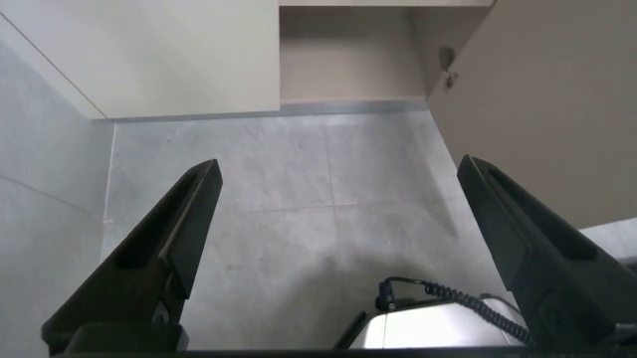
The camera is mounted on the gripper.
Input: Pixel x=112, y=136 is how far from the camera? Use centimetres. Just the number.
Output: 80.0
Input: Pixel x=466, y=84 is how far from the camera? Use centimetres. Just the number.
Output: 66.8
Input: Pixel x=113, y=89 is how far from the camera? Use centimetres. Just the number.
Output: 63.4
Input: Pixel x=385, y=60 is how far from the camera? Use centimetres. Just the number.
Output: 84.0
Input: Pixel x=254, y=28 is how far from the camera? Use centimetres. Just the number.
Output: 54.4
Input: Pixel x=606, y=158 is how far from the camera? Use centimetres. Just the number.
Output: 44.3
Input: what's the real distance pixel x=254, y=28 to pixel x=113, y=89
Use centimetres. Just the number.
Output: 31.6
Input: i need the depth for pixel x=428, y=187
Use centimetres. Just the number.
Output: 86.8
